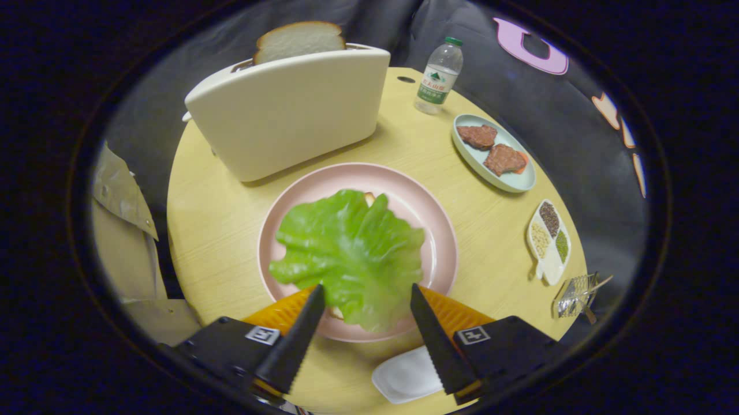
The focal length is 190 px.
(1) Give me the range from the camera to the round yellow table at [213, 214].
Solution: around 192 millimetres
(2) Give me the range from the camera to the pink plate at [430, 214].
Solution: around 207 millimetres
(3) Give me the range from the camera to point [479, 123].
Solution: around 318 millimetres
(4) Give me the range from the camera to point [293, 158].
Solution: around 209 millimetres
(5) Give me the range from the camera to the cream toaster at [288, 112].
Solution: around 139 millimetres
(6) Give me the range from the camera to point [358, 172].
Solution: around 209 millimetres
